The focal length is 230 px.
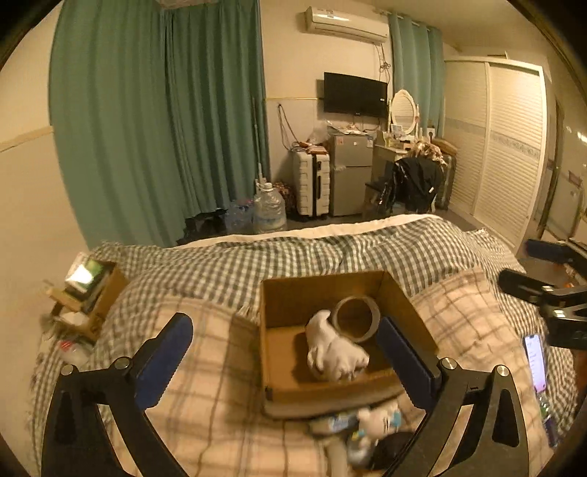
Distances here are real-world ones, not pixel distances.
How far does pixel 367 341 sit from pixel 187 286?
335 millimetres

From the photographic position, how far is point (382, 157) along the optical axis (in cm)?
202.9

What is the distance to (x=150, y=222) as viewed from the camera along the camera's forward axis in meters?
1.350

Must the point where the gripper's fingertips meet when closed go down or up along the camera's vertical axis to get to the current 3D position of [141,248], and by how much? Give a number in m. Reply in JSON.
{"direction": "up", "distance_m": 0.043}

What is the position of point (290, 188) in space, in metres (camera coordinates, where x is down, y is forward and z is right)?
(-0.604, 2.115, 0.057)

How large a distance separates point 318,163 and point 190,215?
1.397 metres

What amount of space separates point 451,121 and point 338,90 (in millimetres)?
1546

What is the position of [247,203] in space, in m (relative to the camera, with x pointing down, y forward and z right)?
(-0.443, 2.076, -0.344)

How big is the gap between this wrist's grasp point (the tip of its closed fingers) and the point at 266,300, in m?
0.236

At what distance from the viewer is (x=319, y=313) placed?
35.6 cm

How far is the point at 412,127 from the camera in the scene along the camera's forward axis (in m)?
1.997

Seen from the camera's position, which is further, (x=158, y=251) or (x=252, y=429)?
(x=158, y=251)

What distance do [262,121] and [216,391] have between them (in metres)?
2.219

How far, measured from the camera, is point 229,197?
2334 millimetres

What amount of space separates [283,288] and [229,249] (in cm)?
24.3

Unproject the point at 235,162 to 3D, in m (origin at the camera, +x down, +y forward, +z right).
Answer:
(-0.884, 2.110, -0.493)

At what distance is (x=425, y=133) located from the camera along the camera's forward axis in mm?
2068

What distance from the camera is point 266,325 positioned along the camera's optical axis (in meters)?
0.386

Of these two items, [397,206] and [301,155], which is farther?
[301,155]

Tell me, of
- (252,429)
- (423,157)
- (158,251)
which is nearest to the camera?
(252,429)

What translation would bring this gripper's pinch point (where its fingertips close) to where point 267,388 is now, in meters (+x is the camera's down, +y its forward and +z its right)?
(0.102, 0.065, -0.017)

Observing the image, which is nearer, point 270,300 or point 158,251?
point 270,300

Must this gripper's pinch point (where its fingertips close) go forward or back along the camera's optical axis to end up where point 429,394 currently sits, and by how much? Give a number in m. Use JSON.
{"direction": "back", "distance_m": 0.076}

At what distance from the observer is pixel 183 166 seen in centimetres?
195.9

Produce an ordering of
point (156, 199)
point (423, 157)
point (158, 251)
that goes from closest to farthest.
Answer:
point (158, 251) < point (423, 157) < point (156, 199)

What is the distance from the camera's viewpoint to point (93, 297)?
363mm

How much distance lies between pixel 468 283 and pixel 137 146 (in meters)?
1.736
